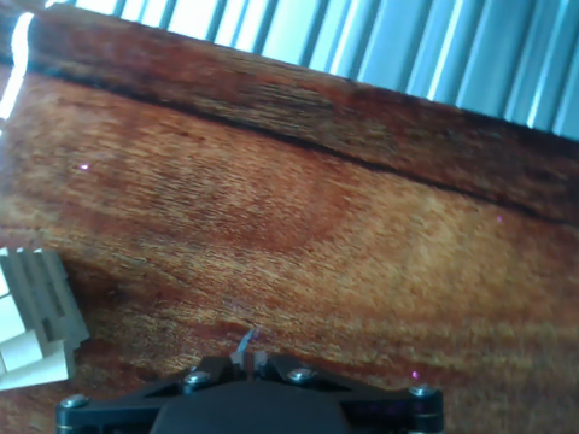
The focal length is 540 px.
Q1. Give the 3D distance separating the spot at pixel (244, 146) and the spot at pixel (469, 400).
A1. Best guess: 0.263 metres.

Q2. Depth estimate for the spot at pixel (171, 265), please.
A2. Looks like 0.431 metres.

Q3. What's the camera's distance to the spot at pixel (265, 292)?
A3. 0.430 metres, roughly.

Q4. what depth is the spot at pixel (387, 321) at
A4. 0.431 metres, roughly.

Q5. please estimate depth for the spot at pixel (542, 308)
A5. About 0.434 metres.

